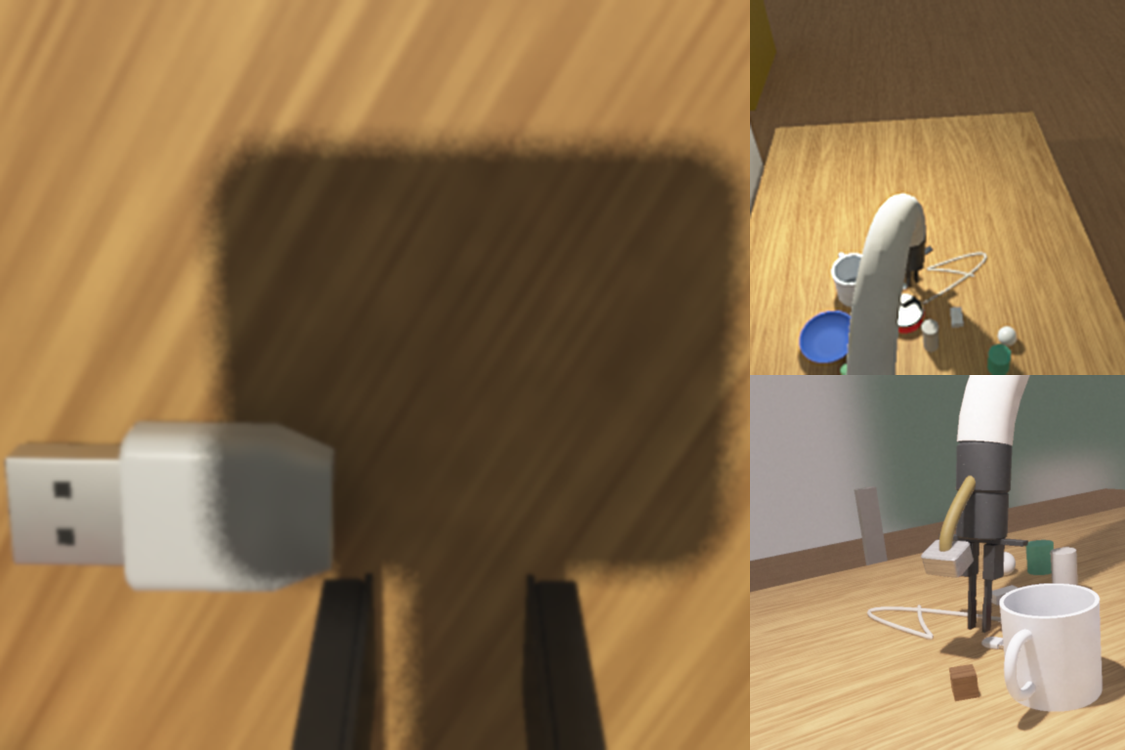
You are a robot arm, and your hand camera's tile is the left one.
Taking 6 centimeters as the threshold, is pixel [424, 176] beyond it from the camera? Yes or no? Yes.
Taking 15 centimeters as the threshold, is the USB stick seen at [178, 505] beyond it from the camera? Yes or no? No.
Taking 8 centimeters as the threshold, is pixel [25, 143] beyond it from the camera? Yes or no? Yes.
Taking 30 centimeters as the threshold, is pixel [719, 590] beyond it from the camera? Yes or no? No.
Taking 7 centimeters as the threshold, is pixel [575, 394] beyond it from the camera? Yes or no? Yes.
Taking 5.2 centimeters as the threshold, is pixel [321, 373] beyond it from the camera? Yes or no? Yes.
